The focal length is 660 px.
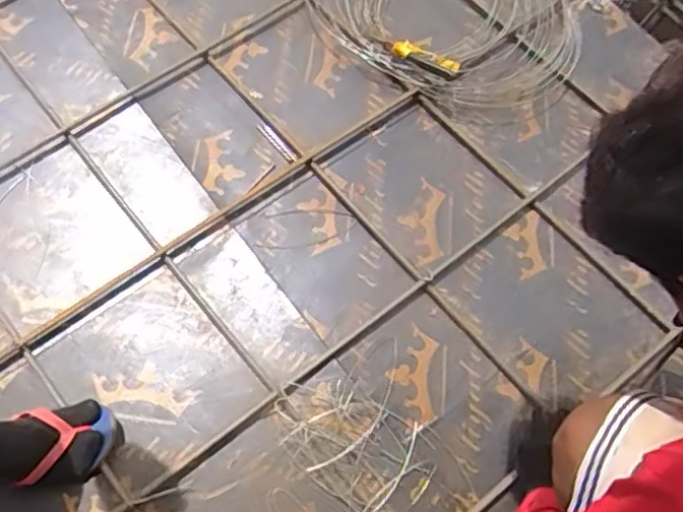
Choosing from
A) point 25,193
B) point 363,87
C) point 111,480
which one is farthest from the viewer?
point 363,87

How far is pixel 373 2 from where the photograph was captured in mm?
1329

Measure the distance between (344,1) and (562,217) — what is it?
591mm

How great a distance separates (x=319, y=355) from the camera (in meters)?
1.04

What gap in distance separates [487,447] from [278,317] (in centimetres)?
37.4

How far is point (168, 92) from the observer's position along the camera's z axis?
119.6 cm

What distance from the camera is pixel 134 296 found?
1.04 metres

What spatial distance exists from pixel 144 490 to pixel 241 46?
31.93 inches

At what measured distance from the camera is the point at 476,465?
101.9 centimetres

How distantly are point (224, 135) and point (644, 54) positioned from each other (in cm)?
82.0

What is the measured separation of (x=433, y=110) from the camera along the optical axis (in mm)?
1242

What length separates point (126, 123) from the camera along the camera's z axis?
116.4cm

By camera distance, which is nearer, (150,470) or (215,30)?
(150,470)

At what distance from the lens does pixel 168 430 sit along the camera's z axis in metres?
0.98

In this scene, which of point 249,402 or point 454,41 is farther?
point 454,41

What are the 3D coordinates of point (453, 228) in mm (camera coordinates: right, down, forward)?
(189, -49, 1153)

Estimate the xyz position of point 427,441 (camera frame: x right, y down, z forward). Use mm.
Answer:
(126, 280, 1020)

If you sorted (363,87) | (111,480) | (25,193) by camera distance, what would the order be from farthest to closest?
(363,87) → (25,193) → (111,480)

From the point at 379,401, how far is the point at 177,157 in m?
0.55

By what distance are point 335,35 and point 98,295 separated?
66.4 cm

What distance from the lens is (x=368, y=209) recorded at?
115.5 cm

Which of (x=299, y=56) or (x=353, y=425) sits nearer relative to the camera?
(x=353, y=425)

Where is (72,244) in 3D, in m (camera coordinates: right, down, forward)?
(-0.453, -0.020, 1.063)
